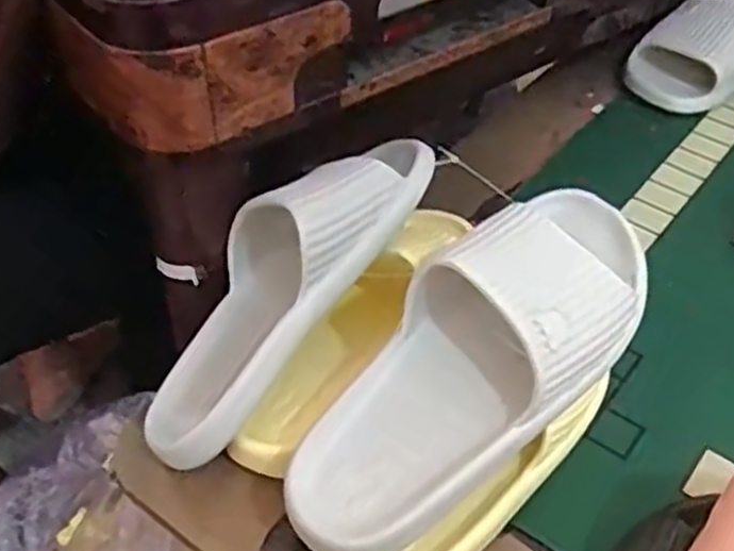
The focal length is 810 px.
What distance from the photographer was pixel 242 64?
1.568 ft

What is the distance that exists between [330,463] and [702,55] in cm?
59.8

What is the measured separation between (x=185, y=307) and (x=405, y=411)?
205 millimetres

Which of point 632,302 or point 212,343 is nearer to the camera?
point 632,302

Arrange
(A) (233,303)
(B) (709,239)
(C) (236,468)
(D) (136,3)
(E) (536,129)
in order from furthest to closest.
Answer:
1. (E) (536,129)
2. (B) (709,239)
3. (A) (233,303)
4. (C) (236,468)
5. (D) (136,3)

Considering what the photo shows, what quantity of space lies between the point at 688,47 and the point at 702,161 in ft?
0.455

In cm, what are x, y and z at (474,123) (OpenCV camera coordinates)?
(10.2, -14.2, 75.9)

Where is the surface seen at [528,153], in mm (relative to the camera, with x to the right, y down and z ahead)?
(149, -112, 743)

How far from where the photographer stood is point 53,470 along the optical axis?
67.5 centimetres

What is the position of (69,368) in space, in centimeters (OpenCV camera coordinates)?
(-42.4, 13.3, 115.8)

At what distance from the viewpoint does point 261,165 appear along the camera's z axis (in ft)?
1.815

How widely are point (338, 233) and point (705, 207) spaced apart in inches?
14.12

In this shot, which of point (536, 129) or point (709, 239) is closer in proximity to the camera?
point (709, 239)

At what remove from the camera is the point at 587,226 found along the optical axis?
0.485 metres

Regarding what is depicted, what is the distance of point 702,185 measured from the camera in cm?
71.4

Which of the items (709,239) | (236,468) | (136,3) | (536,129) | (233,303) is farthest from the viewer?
(536,129)

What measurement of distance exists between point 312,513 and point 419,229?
9.99 inches

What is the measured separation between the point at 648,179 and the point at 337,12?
0.359 m

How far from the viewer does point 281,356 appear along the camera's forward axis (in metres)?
0.485

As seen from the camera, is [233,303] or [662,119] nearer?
[233,303]

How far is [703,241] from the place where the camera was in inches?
25.72

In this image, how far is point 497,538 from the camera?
46.3 centimetres

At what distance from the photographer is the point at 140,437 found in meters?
0.513
